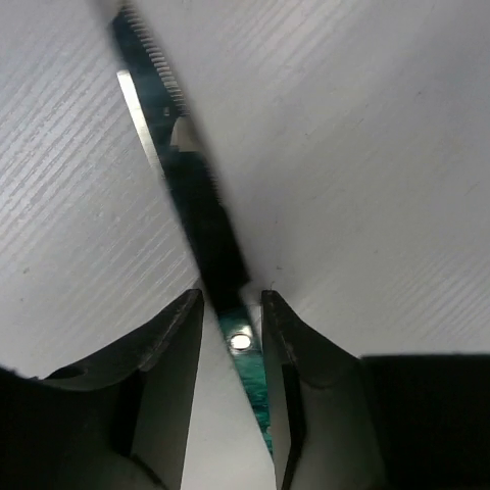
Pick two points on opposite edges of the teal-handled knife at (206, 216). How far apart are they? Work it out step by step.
Real size ≈ 1.5 cm
Opposite edges: (182, 226), (224, 210)
Size in the image = sqrt((224 - 182)^2 + (226 - 210)^2) = 45 px
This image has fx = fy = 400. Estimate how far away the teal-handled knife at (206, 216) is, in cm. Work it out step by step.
Distance = focal length * real size / size in the image = 400 * 1.5 / 45 = 13.3 cm
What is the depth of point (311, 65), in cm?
12.1
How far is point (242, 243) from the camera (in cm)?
14.0
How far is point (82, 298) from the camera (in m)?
0.14
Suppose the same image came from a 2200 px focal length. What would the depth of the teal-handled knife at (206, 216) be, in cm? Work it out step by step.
Distance = focal length * real size / size in the image = 2200 * 1.5 / 45 = 73.3 cm
